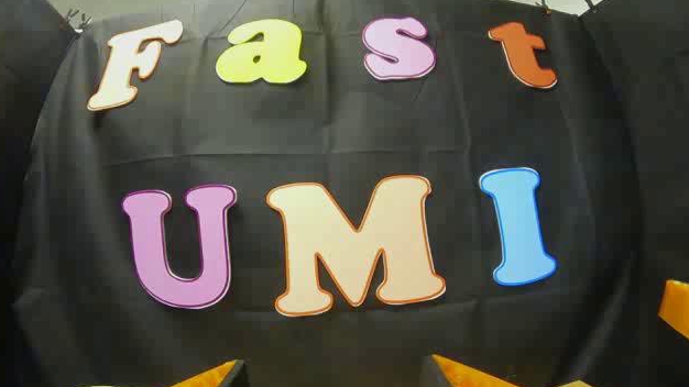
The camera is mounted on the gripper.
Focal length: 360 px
| nearest pick (the spot at (x=463, y=227), the spot at (x=206, y=23)) | the spot at (x=463, y=227) |
| distance the spot at (x=463, y=227) to the spot at (x=295, y=176) | 36.9 cm |
| depth at the spot at (x=614, y=357) | 54.7 cm |
| the spot at (x=282, y=43) / the spot at (x=166, y=170) distance | 44.9 cm |
| 3D dist the spot at (x=614, y=357) to the spot at (x=383, y=255) | 63.9 cm |
| camera range to the spot at (x=282, y=43) | 79.8 cm |
| the spot at (x=166, y=170) depth estimate | 70.3 cm |
